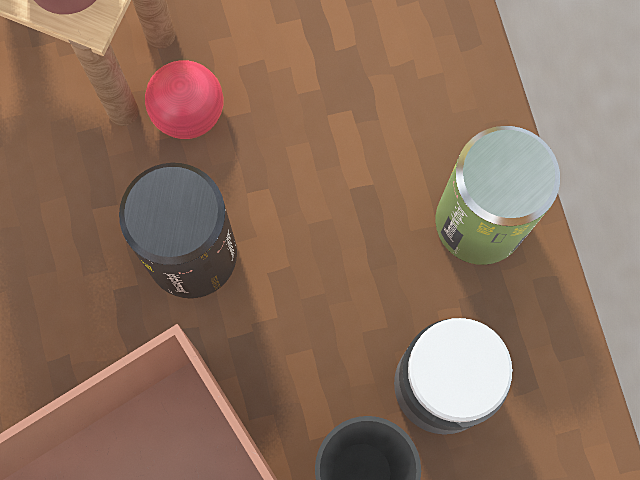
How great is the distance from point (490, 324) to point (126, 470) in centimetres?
27.7

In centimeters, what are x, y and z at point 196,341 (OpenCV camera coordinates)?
(-8.8, 7.3, 77.3)

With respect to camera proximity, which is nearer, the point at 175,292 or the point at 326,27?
the point at 175,292

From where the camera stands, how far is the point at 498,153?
680 millimetres

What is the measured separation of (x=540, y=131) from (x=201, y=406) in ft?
3.599

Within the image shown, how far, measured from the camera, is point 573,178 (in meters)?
1.617

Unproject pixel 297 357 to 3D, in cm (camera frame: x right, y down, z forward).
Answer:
(-1.6, 8.4, 77.1)

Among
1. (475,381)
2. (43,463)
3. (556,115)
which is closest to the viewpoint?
(475,381)

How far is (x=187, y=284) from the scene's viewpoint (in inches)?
28.62

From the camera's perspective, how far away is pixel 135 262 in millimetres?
786

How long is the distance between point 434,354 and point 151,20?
1.041ft

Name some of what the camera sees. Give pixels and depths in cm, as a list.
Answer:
- can [496, 194]: 67.3 cm
- ball [184, 99]: 75.8 cm

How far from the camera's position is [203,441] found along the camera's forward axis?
0.753 meters

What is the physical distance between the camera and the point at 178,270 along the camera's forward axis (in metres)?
0.682

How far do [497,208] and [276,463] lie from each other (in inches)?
9.43

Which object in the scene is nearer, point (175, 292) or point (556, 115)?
point (175, 292)

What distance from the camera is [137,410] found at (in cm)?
75.8

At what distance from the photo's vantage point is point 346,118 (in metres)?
0.813
